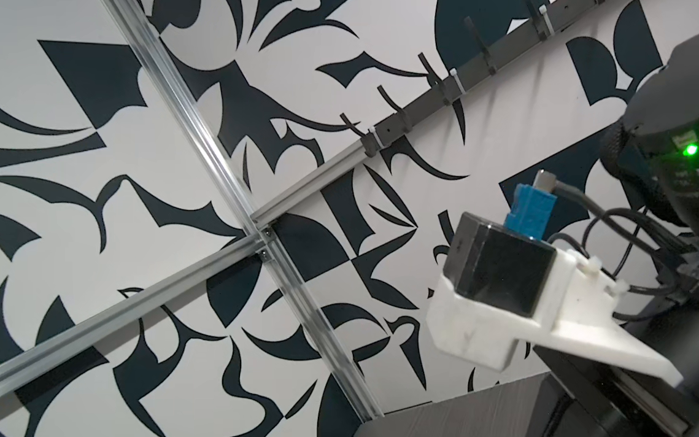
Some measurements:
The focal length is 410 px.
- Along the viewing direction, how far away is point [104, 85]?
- 803 mm
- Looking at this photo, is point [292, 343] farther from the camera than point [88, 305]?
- yep
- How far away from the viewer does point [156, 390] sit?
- 645 mm
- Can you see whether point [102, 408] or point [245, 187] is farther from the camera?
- point [245, 187]
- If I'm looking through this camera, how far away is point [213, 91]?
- 869 mm
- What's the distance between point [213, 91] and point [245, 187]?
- 171 mm
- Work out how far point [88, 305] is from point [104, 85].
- 354 mm
